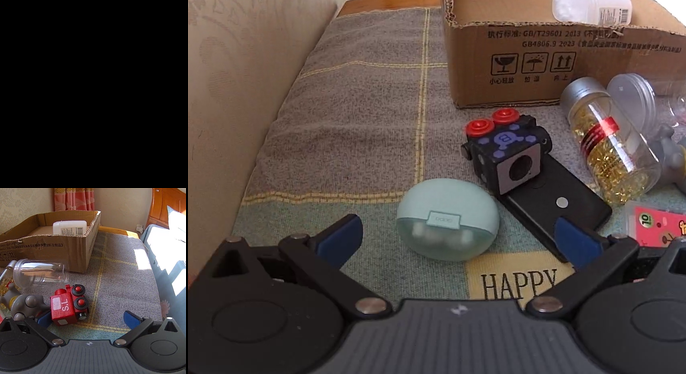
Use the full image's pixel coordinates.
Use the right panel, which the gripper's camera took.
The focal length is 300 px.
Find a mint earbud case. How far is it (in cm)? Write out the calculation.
Position in the image: (448, 224)
Endpoints: (397, 213), (498, 226)
Apparent span = sqrt((498 - 397)^2 + (226 - 213)^2) = 102 px
Physical span: about 5.8 cm
Depth = focal length * physical span / apparent span = 300 * 5.8 / 102 = 17.1 cm
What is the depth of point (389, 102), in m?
0.252
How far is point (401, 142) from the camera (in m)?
0.223
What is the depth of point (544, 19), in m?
0.341
